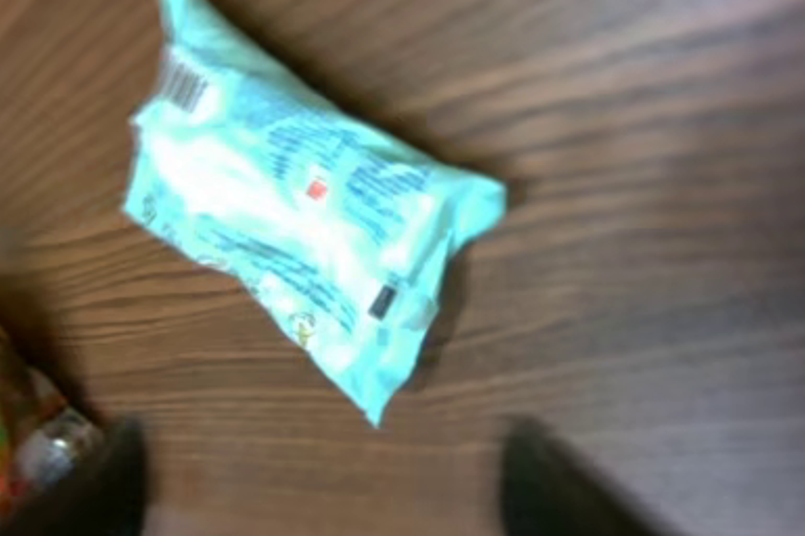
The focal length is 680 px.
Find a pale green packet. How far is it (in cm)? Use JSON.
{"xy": [287, 193], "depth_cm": 19.7}
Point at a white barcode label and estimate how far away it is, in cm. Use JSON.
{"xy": [185, 86], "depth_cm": 20.6}
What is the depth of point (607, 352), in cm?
18.7
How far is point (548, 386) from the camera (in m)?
0.199
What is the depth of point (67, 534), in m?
0.067
